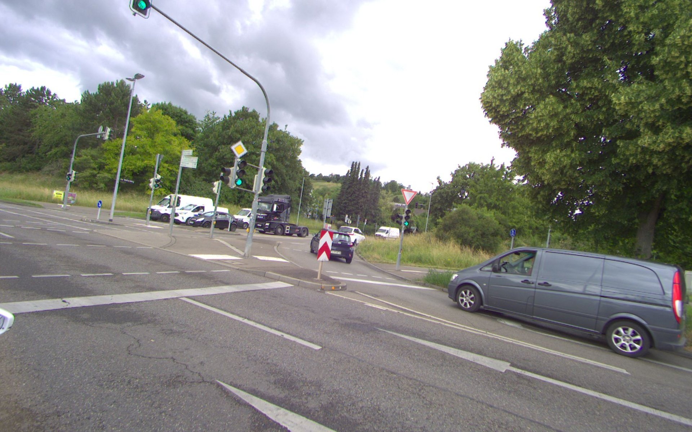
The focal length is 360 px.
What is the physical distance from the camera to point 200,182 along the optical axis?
53.6 m

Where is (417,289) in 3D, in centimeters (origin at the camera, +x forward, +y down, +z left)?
(1187, 207, -232)

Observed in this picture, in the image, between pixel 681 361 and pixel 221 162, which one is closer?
pixel 681 361

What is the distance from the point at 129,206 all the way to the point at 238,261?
106 feet

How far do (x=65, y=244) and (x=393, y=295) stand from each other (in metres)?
9.16

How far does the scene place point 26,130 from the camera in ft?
177

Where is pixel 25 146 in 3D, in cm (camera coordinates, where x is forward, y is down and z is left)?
(5421, -1159, 4903)

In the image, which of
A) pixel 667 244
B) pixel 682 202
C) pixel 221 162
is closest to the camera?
pixel 682 202

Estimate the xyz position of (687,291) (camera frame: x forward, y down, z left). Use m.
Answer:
(6.42, 1.15, -6.14)

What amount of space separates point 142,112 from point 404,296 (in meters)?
52.7

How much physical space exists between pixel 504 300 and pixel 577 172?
4106mm

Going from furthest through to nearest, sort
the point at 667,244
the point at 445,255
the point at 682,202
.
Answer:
the point at 445,255 → the point at 667,244 → the point at 682,202

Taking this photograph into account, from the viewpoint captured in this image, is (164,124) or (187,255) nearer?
(187,255)

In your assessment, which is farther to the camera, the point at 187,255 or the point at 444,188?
the point at 444,188

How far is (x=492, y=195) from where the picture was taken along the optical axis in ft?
122

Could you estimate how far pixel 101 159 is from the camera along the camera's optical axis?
4442 cm

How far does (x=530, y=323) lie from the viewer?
872 cm

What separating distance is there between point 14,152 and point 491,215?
2643 inches

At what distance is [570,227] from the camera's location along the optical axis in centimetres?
1206

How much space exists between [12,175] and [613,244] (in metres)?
71.6

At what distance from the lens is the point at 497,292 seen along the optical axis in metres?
8.45

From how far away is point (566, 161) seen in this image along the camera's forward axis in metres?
9.17

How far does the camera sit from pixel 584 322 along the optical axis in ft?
23.5
